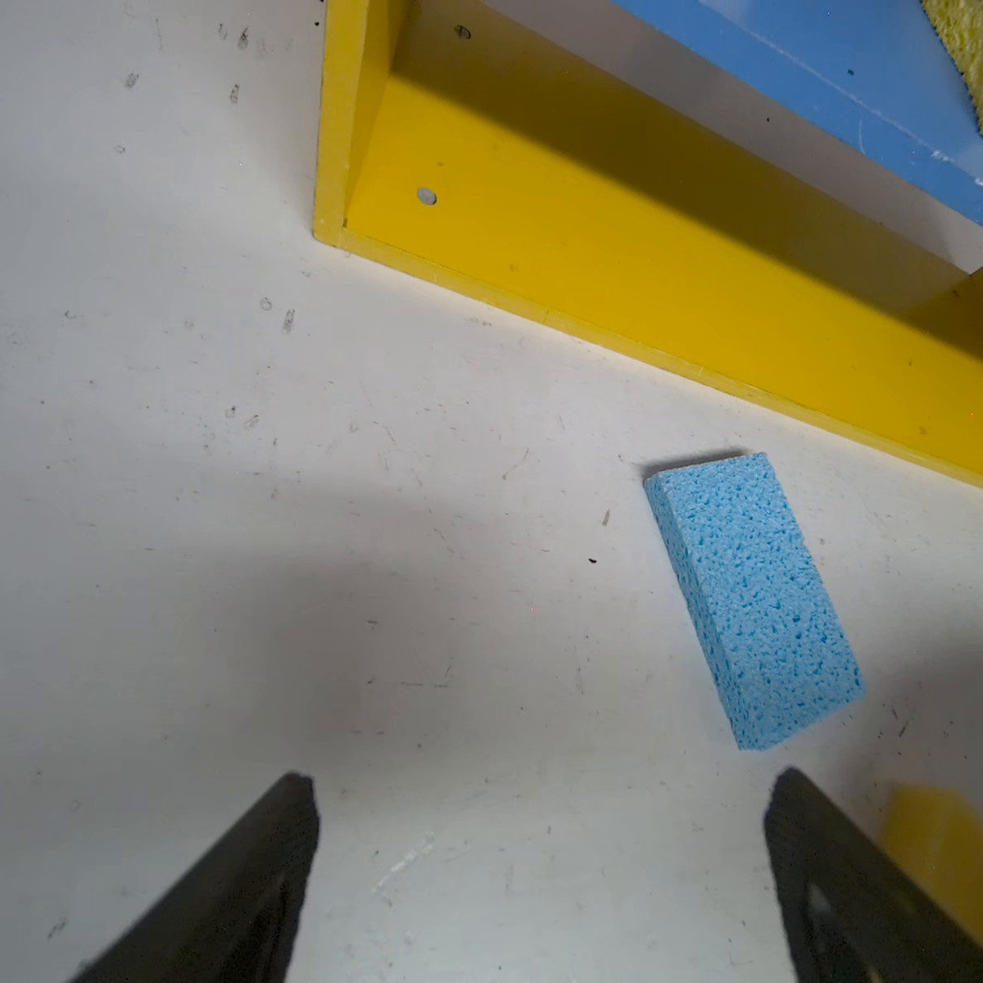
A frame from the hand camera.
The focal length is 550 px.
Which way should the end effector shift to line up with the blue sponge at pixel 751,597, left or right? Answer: Pretty sure it's right.
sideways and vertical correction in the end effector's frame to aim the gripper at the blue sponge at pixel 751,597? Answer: It's 99 mm right and 72 mm down in the gripper's frame.
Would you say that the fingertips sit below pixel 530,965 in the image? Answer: No.
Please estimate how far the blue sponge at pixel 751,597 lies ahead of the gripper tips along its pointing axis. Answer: 143 mm forward.
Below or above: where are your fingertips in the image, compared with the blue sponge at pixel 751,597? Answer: In the image, the fingertips are below the blue sponge at pixel 751,597.
